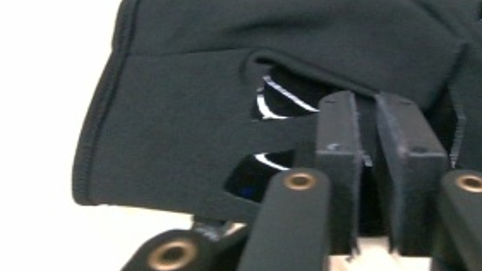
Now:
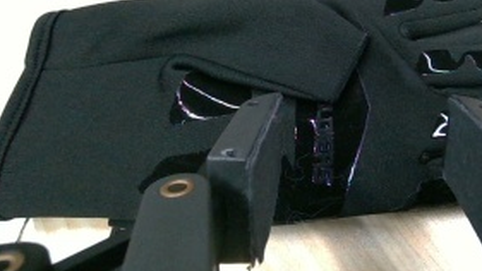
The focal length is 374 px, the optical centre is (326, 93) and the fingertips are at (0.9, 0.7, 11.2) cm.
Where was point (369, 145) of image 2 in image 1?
[461, 160]
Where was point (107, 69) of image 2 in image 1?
[189, 58]
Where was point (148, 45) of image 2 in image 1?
[231, 35]
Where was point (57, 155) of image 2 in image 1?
[143, 144]
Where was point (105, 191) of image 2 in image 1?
[189, 185]
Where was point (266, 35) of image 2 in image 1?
[354, 33]
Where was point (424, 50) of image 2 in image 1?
out of view
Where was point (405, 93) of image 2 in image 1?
out of view
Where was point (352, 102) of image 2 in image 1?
[441, 112]
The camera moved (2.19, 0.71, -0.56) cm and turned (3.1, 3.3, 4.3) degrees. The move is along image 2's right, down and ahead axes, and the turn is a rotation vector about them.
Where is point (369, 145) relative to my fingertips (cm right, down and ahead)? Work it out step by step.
Same point in image 1: (461, 160)
Lens distortion: small
With the camera's turn undone = (461, 160) rotated by (-3.1, -3.3, -4.3) degrees = (444, 170)
Disparity in x = 444 - 369 = 75 px
Pixels from centre = 444 - 326 = 118 px
Depth = (focal length · move right - pixels from centre · move ahead) / disparity = (374 · 2.19 - 118 · (-0.56)) / 75 = (819.06 - (-66.08)) / 75 = 885.14 / 75 = 11.8 cm
Right of the camera = (x - centre x) · depth / focal length = (369 - 326) · 11.8 / 374 = 1.4 cm
Down from the camera = (y - centre y) · depth / focal length = (145 - 93) · 11.8 / 374 = 1.6 cm
From the fingertips = (right, down, depth) - fingertips = (1.4, 1.6, 11.8) - (0.9, 0.7, 11.2) = (0.5, 0.9, 0.6) cm
Between the fingers? maybe
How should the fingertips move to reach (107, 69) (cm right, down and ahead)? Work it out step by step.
Same point in image 1: (189, 58)
Lens distortion: small
With the camera's turn undone = (189, 58) rotated by (-3.1, -3.3, -4.3) degrees = (163, 89)
Disparity in x = 163 - 107 = 56 px
Pixels from centre = 163 - 326 = -163 px
Depth = (focal length · move right - pixels from centre · move ahead) / disparity = (374 · 2.19 - (-163) · (-0.56)) / 56 = (819.06 - 91.28) / 56 = 727.78 / 56 = 13.0 cm
Right of the camera = (x - centre x) · depth / focal length = (107 - 326) · 13.0 / 374 = -7.6 cm
Down from the camera = (y - centre y) · depth / focal length = (69 - 93) · 13.0 / 374 = -0.8 cm
From the fingertips = (right, down, depth) - fingertips = (-7.6, -0.8, 13.0) - (0.9, 0.7, 11.2) = (-8.5, -1.5, 1.8) cm
Between the fingers? no
